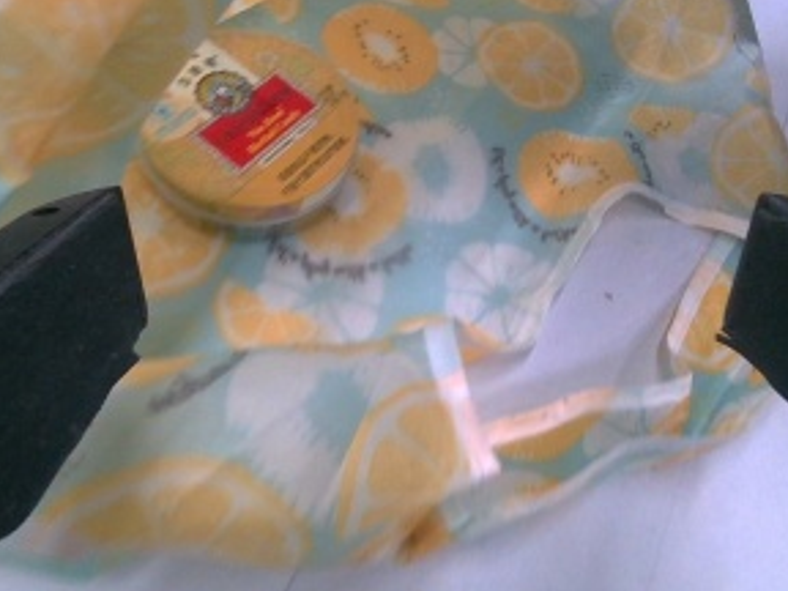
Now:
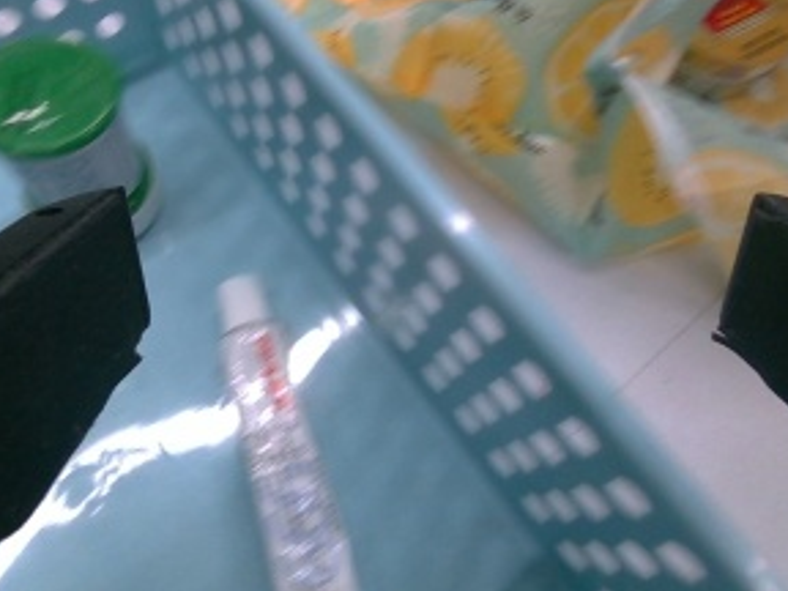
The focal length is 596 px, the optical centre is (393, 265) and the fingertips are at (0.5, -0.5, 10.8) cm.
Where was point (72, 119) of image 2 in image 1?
out of view
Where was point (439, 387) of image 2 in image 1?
out of view
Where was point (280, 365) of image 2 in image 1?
out of view
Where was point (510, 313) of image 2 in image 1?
out of view
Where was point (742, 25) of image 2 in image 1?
[282, 142]
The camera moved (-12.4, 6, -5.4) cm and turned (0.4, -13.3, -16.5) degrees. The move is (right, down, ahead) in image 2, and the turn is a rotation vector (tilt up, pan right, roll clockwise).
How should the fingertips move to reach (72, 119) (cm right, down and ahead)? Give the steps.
Same point in image 1: out of view, so can't triangulate
Estimated depth ≈ 15.2 cm
Right of the camera = (x - centre x) · depth / focal length = (72 - 393) · 15.2 / 596 = -8.2 cm
Down from the camera = (y - centre y) · depth / focal length = (119 - 265) · 15.2 / 596 = -3.7 cm
From the fingertips = (right, down, depth) - fingertips = (-8.2, -3.7, 15.2) - (0.5, -0.5, 10.8) = (-8.7, -3.2, 4.4) cm
Between the fingers? no
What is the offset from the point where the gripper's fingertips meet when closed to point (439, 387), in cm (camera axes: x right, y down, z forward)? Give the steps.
Same point in image 1: out of view, so can't triangulate
Estimated depth ≈ 17.3 cm
Right of the camera = (x - centre x) · depth / focal length = (439 - 393) · 17.3 / 596 = 1.3 cm
Down from the camera = (y - centre y) · depth / focal length = (387 - 265) · 17.3 / 596 = 3.5 cm
From the fingertips = (right, down, depth) - fingertips = (1.3, 3.5, 17.3) - (0.5, -0.5, 10.8) = (0.8, 4.0, 6.5) cm
Between the fingers? no
